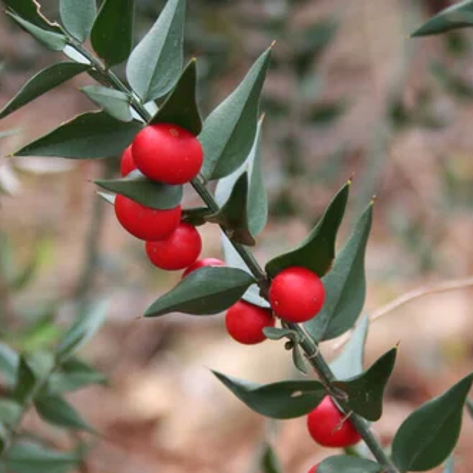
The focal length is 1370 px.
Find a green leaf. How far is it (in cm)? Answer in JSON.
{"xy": [344, 285], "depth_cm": 25.0}
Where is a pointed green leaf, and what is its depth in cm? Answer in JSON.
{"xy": [234, 125], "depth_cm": 22.5}
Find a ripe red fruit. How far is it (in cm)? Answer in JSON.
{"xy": [166, 154], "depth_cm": 21.0}
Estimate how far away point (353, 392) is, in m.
0.237
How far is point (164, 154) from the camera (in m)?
0.210
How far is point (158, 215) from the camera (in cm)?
21.7
